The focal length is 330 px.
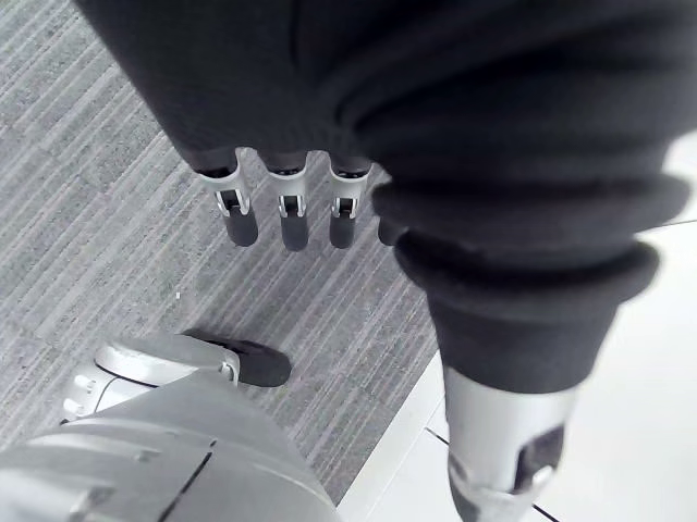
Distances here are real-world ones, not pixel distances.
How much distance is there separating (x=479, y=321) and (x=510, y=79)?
4.0 cm

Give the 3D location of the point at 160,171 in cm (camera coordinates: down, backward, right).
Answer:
(-13.5, -47.3, -28.6)

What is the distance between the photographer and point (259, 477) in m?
0.12

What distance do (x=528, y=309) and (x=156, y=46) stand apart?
8.3cm

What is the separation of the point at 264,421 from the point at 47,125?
539 mm

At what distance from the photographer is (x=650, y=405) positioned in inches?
13.80

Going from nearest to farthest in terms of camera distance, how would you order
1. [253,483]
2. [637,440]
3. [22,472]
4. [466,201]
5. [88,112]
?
[466,201], [22,472], [253,483], [637,440], [88,112]

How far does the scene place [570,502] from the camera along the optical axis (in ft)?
1.16

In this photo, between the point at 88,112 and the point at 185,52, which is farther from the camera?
the point at 88,112

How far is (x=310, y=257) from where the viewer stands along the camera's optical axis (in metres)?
0.52

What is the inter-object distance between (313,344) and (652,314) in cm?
45.4

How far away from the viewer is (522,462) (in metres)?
0.07

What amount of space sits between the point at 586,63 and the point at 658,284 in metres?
0.52

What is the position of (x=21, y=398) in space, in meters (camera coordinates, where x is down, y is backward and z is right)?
(0.187, -0.451, -0.475)

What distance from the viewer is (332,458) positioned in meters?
0.53

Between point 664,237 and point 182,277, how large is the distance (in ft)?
2.25

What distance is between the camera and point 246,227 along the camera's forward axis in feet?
0.65

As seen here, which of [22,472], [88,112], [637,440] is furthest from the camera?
[88,112]

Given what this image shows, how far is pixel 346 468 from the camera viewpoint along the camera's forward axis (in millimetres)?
537

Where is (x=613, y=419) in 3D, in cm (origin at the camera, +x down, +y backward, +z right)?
(17.4, -37.1, 28.6)

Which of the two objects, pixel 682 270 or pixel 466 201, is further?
pixel 682 270

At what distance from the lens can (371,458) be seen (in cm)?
53.7

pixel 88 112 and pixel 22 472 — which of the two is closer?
pixel 22 472
